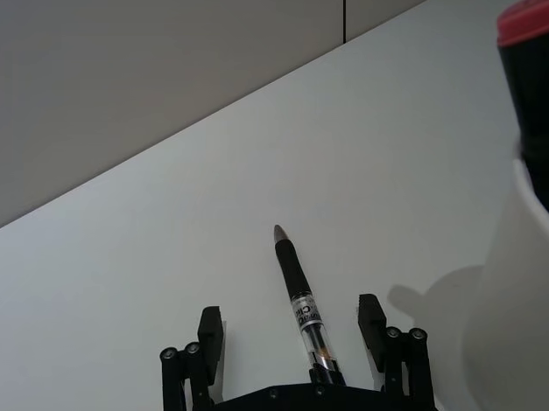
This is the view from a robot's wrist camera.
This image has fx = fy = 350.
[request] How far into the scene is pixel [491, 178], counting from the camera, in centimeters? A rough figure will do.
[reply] About 22 centimeters
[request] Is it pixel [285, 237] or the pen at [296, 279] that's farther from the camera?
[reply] Pixel [285, 237]
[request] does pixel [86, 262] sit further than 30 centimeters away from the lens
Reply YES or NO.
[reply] NO
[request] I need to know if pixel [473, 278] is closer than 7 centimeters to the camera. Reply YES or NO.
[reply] NO
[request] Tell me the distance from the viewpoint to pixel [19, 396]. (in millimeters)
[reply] About 155 millimeters
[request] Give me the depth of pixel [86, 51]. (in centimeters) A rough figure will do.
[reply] About 25 centimeters
